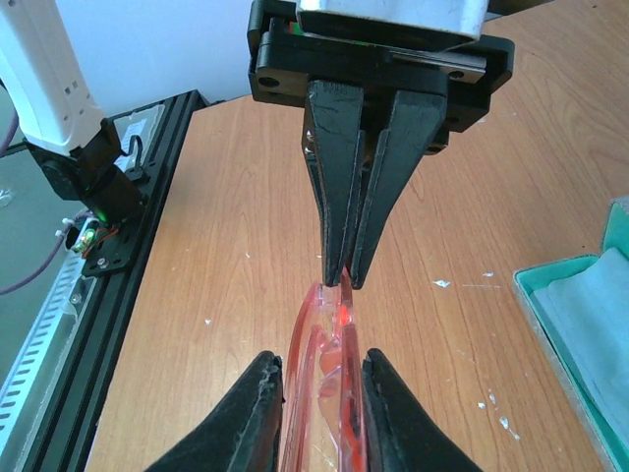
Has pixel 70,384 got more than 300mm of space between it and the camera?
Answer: yes
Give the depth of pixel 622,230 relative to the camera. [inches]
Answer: 10in
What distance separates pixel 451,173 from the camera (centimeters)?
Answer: 40cm
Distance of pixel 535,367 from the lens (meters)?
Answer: 0.27m
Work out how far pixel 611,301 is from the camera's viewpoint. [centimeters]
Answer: 27cm
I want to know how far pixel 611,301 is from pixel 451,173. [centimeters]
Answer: 19cm
